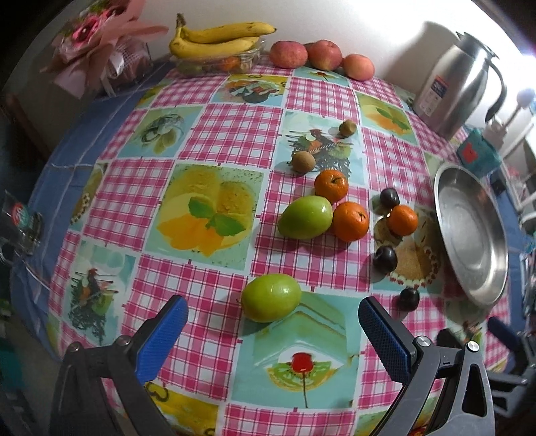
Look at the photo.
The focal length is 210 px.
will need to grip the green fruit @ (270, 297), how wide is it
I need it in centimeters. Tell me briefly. Around 4.9 cm across.
